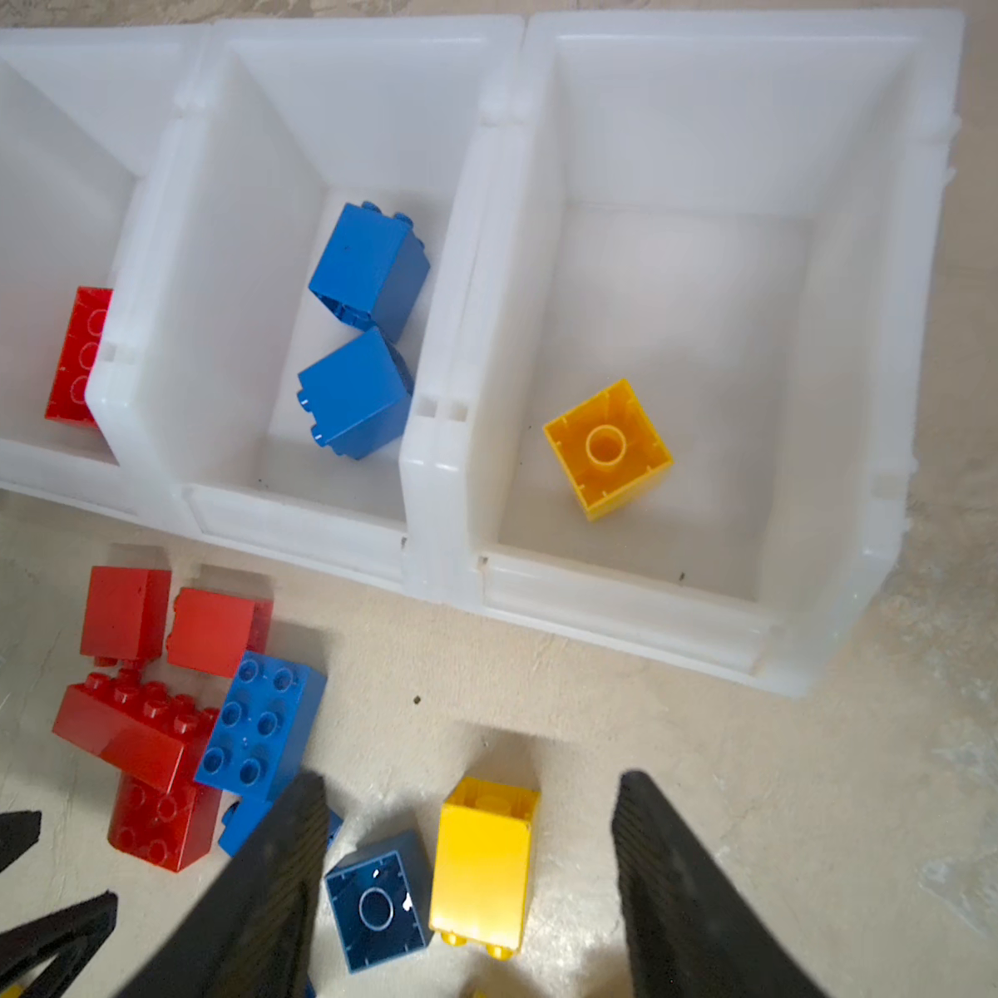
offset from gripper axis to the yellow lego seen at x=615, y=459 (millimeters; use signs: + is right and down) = (50, -12)
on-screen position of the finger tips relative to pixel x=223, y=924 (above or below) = above
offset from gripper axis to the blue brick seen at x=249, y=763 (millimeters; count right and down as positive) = (-83, 97)
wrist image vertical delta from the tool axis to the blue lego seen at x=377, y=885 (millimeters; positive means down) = 129
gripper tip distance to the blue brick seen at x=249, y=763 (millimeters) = 155
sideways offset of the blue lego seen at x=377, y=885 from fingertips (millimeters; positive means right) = -33
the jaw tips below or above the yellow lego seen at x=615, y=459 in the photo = below
